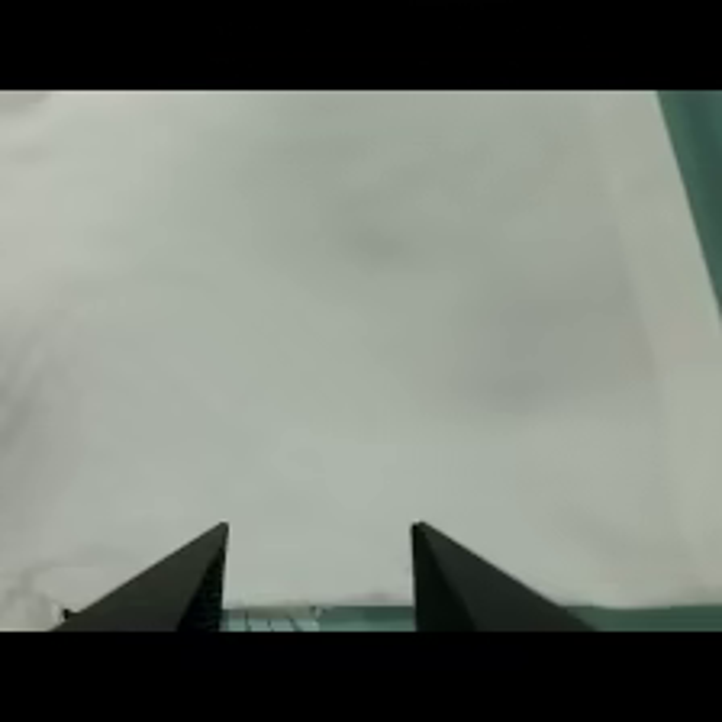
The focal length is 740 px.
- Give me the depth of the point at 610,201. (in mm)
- ~207 mm
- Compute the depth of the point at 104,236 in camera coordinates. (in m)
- ~0.370 m
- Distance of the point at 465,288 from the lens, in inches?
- ~9.5 in
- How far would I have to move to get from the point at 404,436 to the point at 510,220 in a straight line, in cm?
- ~8.5 cm
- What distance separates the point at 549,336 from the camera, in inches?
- ~8.9 in
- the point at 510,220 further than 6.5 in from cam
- Yep
